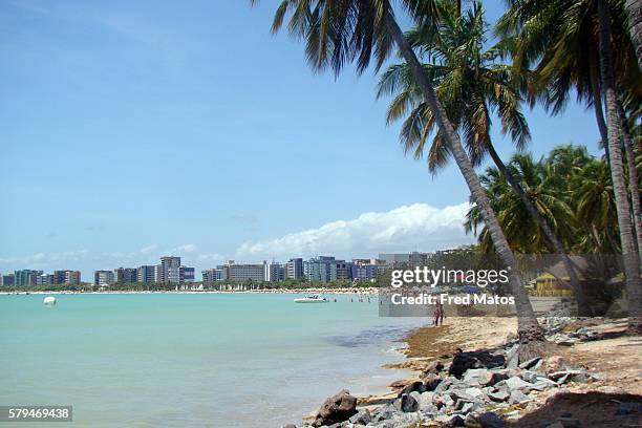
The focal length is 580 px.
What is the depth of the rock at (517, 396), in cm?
822.7
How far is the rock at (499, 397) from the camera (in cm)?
846.9
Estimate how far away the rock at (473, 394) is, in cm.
899.6
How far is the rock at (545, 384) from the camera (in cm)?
878.9
